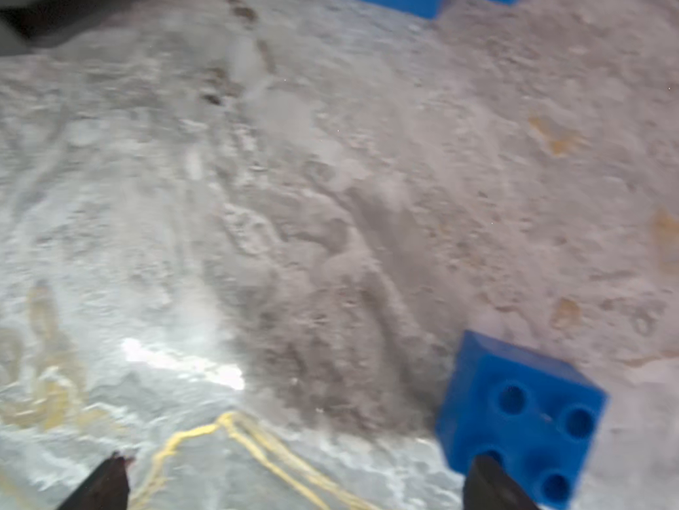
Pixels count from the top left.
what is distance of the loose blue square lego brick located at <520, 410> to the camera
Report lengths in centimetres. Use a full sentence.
The loose blue square lego brick located at <520, 410> has a depth from the camera of 11.9 cm.
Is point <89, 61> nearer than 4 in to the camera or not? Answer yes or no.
No.
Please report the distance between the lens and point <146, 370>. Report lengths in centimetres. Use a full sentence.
The estimated depth of point <146, 370> from the camera is 14.3 cm.
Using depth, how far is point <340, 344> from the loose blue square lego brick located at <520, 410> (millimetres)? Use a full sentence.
The estimated distance from the loose blue square lego brick located at <520, 410> to point <340, 344> is 51 mm.
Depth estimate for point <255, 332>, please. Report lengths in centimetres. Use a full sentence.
Measured from the camera, point <255, 332> is 14.1 cm away.
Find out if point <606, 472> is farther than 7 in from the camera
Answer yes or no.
No.
